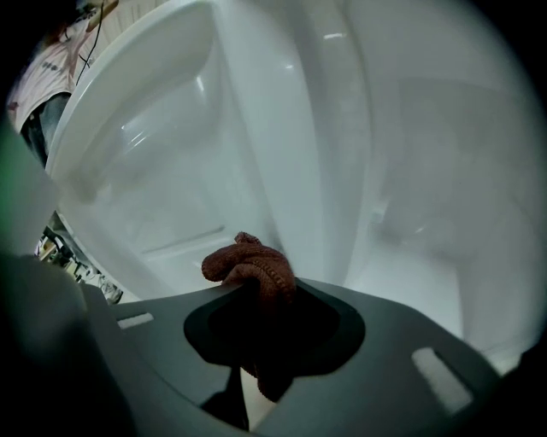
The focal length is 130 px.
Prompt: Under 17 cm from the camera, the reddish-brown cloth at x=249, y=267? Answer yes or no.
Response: yes

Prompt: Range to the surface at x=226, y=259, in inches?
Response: roughly 3.8 in

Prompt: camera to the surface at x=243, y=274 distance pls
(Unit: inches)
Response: roughly 3.4 in

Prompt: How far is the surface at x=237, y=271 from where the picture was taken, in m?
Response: roughly 0.089 m

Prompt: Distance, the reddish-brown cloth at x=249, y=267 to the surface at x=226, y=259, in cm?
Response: roughly 2.4 cm

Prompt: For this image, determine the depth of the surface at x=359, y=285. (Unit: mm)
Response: roughly 173 mm

